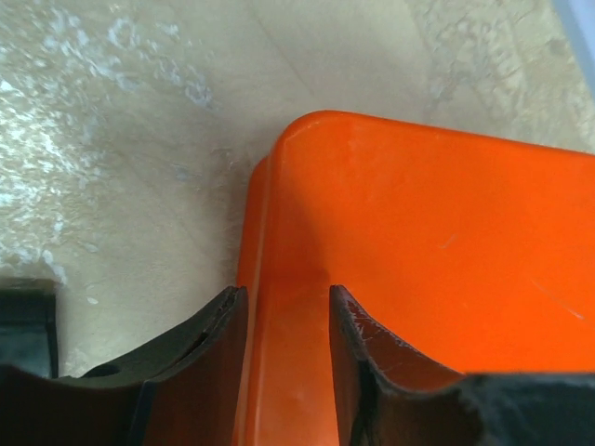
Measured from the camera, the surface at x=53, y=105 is 163 mm away.
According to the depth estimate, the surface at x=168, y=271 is 195 mm from the camera.
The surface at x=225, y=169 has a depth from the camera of 198 mm.
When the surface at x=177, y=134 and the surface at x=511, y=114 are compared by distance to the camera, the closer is the surface at x=177, y=134.
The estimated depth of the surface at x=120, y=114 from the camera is 174 mm.
